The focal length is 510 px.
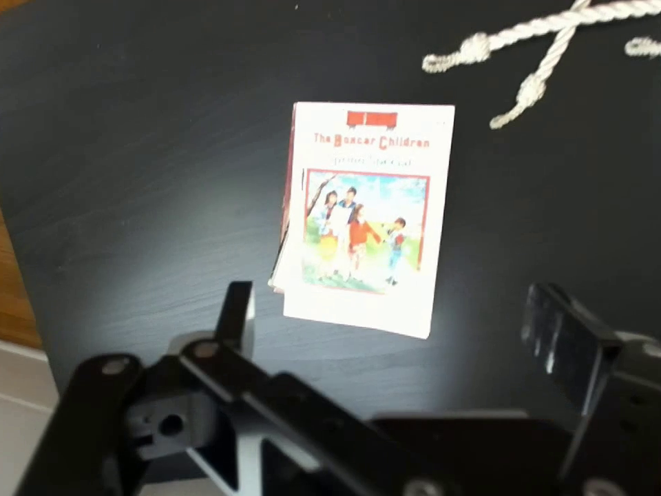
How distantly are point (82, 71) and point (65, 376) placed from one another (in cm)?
35.0

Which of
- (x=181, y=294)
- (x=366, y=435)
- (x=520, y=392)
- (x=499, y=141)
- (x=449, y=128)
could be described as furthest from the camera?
(x=181, y=294)

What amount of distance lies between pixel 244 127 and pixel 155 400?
0.421 m

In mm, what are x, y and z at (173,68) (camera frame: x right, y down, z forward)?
(-158, -181, 499)

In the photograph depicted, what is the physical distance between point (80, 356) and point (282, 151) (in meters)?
0.341

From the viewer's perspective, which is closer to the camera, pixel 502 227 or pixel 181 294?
pixel 502 227

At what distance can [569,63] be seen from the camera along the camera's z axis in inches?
17.28

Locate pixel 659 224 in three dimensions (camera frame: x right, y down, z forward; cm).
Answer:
(27.6, -2.0, 44.9)

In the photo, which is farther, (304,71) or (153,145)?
(153,145)

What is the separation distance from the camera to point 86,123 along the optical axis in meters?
0.526

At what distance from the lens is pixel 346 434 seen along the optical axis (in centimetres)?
8.3

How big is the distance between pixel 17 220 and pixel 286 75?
1.166 ft

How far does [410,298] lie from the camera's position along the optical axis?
455mm

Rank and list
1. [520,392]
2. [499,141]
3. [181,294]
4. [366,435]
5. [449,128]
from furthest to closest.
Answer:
[181,294] > [520,392] > [499,141] > [449,128] > [366,435]

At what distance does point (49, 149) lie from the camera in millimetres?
539

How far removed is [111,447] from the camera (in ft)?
0.272

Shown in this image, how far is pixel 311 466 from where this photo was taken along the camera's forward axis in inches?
3.10

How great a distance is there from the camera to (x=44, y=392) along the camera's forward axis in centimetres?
96.8

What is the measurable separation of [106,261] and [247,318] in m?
0.473

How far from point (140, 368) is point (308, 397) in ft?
0.128

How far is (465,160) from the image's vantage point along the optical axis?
465 millimetres

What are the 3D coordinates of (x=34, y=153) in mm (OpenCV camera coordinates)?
(-331, -106, 543)
